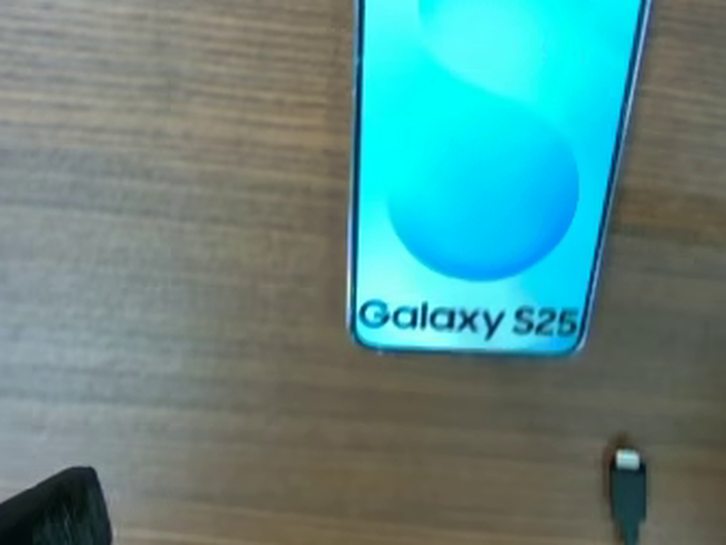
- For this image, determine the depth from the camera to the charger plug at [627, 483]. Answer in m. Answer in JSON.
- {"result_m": 0.232}
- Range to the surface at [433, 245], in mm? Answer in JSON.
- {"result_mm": 190}
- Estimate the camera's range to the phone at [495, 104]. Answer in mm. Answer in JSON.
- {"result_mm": 172}
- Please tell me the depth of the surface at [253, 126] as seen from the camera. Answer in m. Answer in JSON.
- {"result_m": 0.187}
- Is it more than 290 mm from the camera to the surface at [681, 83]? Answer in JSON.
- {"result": false}
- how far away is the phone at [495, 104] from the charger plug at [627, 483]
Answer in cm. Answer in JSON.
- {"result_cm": 14.1}
